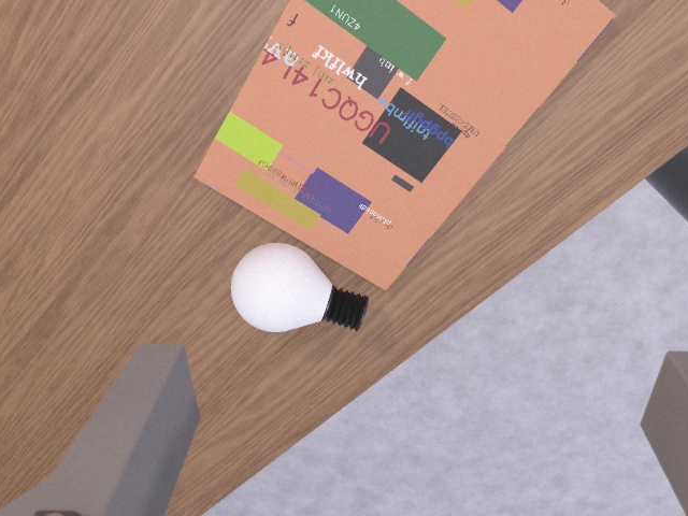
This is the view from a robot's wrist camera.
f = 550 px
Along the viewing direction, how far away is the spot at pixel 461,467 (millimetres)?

1748

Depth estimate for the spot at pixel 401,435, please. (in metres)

1.699

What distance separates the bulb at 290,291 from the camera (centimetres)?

34.2

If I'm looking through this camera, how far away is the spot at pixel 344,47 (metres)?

0.306

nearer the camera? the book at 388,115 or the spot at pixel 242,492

book at 388,115

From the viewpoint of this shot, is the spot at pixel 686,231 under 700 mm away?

no

